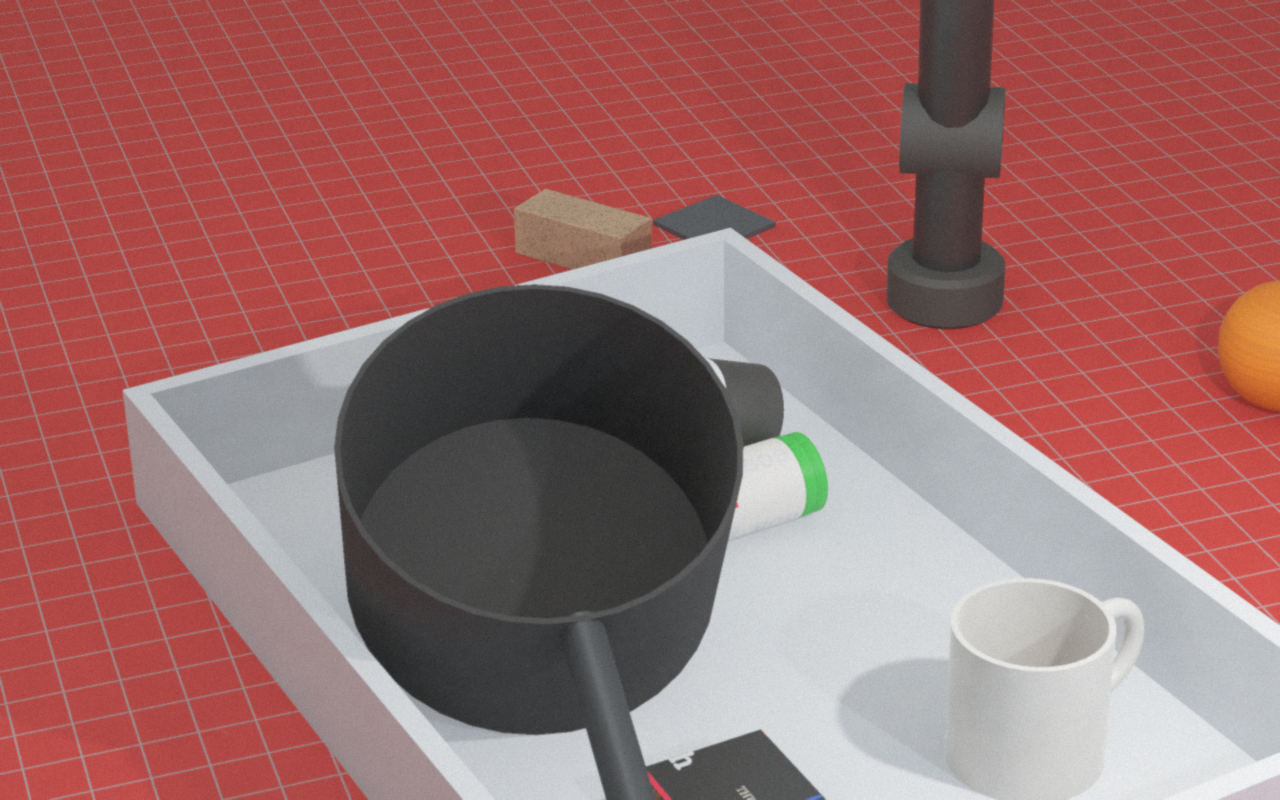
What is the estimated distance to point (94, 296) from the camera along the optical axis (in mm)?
1803

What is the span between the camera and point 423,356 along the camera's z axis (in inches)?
55.10

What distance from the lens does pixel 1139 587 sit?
139.6cm

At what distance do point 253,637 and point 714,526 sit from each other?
0.819ft

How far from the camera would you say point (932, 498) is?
1554 mm

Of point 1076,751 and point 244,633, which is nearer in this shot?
point 1076,751

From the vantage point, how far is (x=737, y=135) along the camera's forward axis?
2.01 meters

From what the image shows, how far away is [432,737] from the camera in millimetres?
1253

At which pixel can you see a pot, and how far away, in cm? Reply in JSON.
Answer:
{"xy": [537, 512], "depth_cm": 144.4}

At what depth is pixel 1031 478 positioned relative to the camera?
145.8 cm

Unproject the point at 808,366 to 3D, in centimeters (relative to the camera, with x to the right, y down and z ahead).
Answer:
(10.1, -2.0, 164.2)

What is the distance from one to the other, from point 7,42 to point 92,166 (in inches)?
10.36

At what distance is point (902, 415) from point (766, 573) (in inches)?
5.23

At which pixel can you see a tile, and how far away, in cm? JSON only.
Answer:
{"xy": [713, 219], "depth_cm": 188.2}

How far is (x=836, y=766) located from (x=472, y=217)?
0.67m

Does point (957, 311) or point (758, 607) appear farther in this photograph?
point (957, 311)

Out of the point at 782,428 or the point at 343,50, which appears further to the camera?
the point at 343,50

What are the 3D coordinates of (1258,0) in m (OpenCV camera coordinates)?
(0.505, -0.326, 2.231)

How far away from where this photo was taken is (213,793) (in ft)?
4.40
